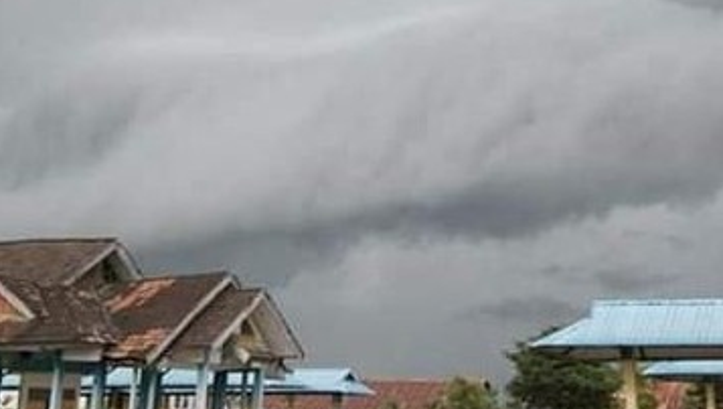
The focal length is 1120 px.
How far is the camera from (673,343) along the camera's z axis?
2523 cm

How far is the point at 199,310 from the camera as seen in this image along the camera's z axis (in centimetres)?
3660

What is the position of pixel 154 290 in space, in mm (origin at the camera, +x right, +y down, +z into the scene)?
(-7040, 2961, 38513)

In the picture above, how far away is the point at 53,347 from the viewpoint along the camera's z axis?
32.9m

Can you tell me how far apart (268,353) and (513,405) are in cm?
2250

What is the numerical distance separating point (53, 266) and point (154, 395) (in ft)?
18.5

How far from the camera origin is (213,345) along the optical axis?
35450 millimetres

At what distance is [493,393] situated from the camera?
60.2 meters

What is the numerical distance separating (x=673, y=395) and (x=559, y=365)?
25839 mm

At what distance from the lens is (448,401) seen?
6101 cm

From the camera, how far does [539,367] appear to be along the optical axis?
54.4 meters

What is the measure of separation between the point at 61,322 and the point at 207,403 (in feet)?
21.4

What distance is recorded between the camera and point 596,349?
84.9 feet

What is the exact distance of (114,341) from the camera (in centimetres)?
3406

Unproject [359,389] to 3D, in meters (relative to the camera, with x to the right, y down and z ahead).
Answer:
(-0.10, 9.96, 59.62)

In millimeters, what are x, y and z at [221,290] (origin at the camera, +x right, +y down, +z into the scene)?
(-4712, 2929, 38001)
